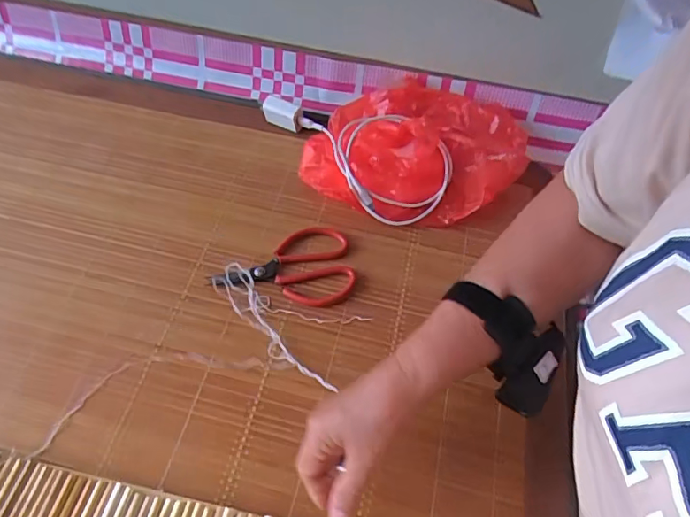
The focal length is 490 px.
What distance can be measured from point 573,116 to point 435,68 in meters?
0.18

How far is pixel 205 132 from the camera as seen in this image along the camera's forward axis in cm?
66.1

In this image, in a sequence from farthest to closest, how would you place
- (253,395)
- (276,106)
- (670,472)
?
(276,106) → (253,395) → (670,472)

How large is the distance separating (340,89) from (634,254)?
1.592 ft

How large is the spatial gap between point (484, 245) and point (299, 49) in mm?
336

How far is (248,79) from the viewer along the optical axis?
2.193 ft

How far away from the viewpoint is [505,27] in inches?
21.63

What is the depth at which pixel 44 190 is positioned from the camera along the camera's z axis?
58.6 cm

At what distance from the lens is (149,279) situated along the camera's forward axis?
53.1cm

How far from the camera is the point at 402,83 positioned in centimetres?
61.3

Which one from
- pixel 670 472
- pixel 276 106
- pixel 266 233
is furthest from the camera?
pixel 276 106

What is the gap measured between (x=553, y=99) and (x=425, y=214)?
0.722 ft

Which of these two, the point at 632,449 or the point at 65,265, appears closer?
the point at 632,449

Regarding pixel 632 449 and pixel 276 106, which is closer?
pixel 632 449

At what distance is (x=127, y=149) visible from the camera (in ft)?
2.06

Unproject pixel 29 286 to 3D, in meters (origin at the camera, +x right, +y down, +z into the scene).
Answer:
(-0.335, 0.030, 0.523)

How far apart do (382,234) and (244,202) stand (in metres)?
0.17

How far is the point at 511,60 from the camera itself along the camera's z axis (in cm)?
58.1

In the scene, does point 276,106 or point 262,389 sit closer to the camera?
point 262,389

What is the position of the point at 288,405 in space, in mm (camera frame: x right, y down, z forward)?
(-52, 137, 460)

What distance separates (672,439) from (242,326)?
1.237ft

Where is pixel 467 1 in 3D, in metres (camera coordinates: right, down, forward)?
(0.126, -0.265, 0.509)

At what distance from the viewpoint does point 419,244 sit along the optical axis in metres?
0.57
